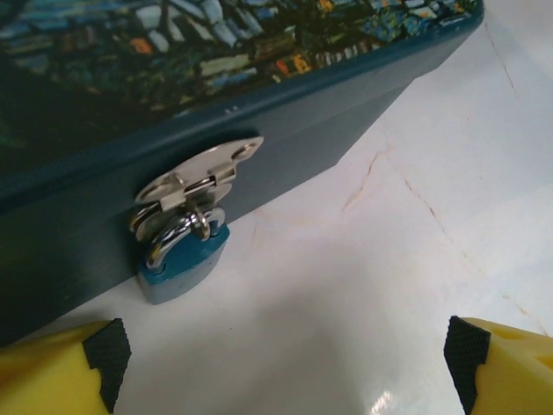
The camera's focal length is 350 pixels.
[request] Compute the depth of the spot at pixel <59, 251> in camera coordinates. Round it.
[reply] 6 cm
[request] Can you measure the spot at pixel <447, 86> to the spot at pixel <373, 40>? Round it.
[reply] 15 cm
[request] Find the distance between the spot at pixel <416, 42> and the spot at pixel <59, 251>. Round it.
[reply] 8 cm
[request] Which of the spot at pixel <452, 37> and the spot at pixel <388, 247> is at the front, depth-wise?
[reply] The spot at pixel <452, 37>
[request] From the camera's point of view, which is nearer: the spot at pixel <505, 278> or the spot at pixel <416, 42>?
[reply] The spot at pixel <416, 42>
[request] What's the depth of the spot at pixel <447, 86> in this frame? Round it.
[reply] 19 cm
